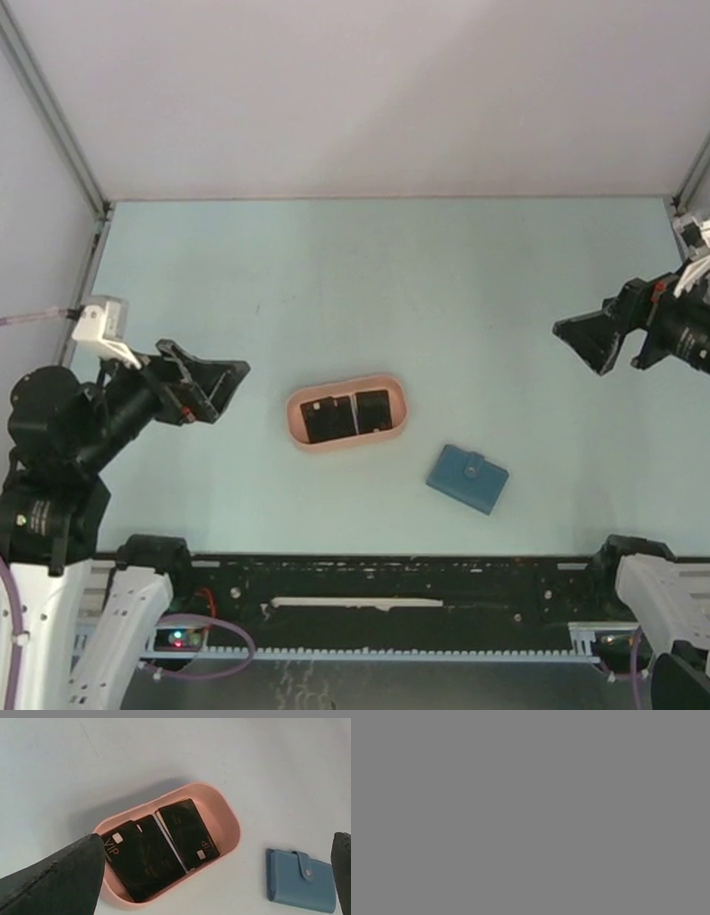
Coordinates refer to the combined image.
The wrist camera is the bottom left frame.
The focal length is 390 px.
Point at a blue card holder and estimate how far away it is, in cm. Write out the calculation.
Position in the image: (300, 880)
Edge pixels: (296, 907), (305, 853)
Size in pixels = √((305 − 296)² + (907 − 853)²) = 55 px
True size ≈ 7.8 cm
Distance from the camera = focal length × true size / size in pixels = 390 × 7.8 / 55 = 55.3 cm
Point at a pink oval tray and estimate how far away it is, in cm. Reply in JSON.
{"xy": [226, 821], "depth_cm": 51.3}
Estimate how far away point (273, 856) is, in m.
0.541
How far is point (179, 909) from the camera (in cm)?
45.4
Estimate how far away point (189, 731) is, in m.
0.580
